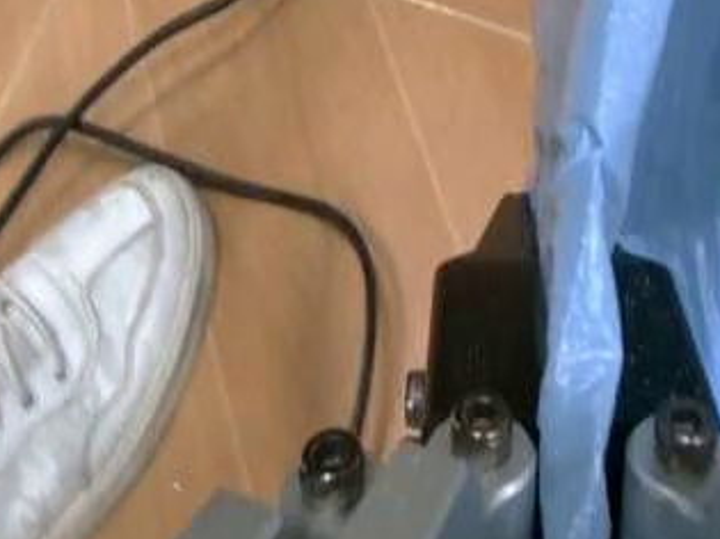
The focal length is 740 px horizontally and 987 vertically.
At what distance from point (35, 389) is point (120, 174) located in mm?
111

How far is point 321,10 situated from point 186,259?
0.445ft

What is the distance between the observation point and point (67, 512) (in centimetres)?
38.7

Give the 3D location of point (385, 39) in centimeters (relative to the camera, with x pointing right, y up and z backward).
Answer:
(1.7, 10.0, -42.7)

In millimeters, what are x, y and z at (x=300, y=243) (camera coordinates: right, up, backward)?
(-30, 11, -414)

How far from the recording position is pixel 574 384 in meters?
0.095

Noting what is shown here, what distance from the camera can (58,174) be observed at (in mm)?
459

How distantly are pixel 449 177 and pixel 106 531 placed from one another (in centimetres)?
22.5

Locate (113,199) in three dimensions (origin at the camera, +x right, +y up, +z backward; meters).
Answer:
(-0.123, 0.028, -0.404)

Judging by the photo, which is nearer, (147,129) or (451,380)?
(451,380)

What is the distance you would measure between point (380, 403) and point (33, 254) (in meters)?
0.183

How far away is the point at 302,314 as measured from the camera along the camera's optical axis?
0.404 meters

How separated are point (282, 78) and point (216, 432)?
154 mm

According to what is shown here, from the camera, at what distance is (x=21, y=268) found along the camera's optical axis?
397 mm

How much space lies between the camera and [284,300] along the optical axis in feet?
1.342

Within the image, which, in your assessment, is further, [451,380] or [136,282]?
[136,282]

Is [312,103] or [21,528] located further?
[312,103]

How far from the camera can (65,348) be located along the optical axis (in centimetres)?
38.1

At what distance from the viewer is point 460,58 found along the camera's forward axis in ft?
1.353

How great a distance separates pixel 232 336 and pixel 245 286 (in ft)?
0.070

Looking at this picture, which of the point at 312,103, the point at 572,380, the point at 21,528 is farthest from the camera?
the point at 312,103

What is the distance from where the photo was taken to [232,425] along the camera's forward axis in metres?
0.402

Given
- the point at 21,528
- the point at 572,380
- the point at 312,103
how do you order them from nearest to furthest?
the point at 572,380 → the point at 21,528 → the point at 312,103
